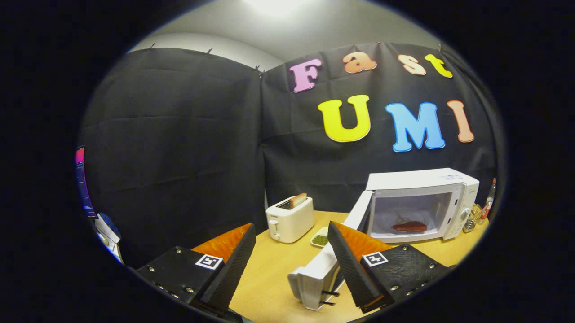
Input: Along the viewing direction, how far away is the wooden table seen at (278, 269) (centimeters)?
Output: roughly 33.2 centimeters
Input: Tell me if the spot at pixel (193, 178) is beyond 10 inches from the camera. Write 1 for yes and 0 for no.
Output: 1
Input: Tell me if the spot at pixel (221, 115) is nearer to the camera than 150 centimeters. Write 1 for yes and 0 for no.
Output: 1
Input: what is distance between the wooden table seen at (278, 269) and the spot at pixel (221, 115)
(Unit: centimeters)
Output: roughly 90.6 centimeters
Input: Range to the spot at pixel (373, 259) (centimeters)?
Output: roughly 6.3 centimeters
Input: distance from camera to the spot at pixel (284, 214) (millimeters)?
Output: roughly 462 millimeters
